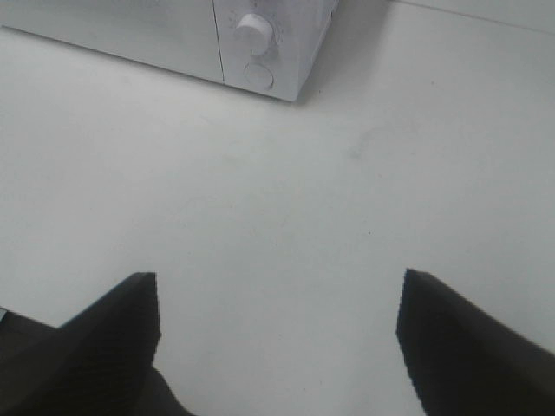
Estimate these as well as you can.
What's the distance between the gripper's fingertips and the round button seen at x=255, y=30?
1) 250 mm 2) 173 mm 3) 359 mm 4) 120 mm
3
